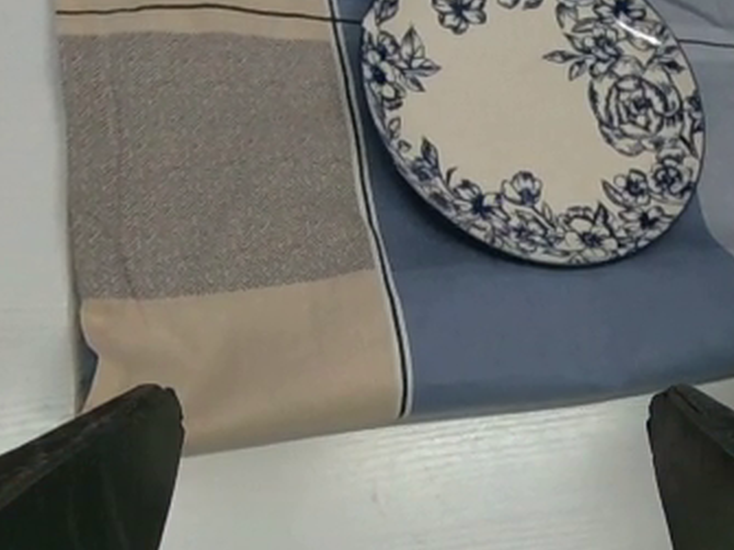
[INFO] distance camera to pixel (586,93): 512 millimetres
[INFO] pixel (507,36) range from camera: 514 millimetres
[INFO] lens-to-pixel (623,470) distance: 449 millimetres
[INFO] distance pixel (434,391) to pixel (616,73): 243 millimetres
[INFO] farther object (pixel (434,391) | pixel (616,73)): pixel (616,73)
[INFO] true distance pixel (586,93) to pixel (507,36): 59 millimetres
[INFO] range to pixel (36,456): 111 millimetres
